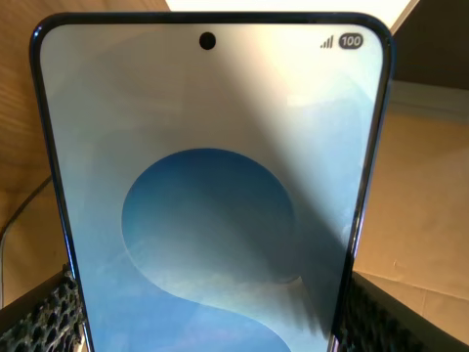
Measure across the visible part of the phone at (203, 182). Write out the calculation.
Real size ≈ 7.7 cm
Edge pixels: (54, 182), (367, 182)
Size in pixels = 367 − 54 = 313 px
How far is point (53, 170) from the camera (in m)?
0.08
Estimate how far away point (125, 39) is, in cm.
6.6
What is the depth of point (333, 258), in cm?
8.3
